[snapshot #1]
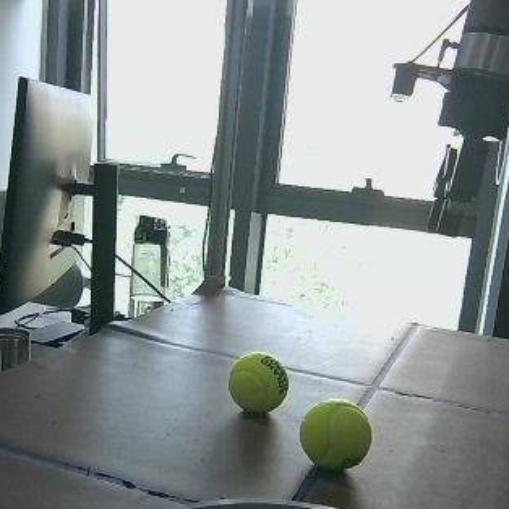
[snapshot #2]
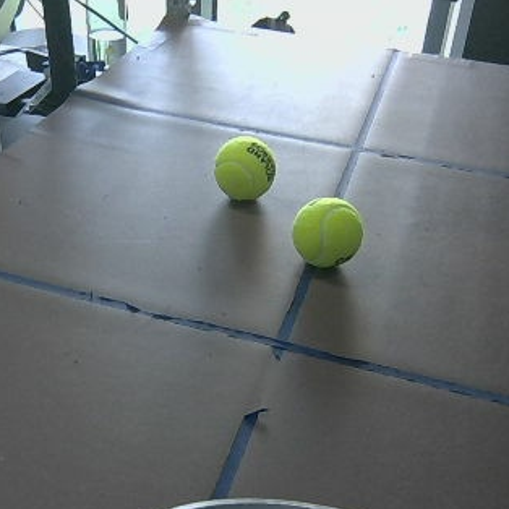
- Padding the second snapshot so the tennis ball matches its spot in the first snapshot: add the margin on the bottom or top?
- top
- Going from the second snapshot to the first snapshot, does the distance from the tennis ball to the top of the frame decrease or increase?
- increase
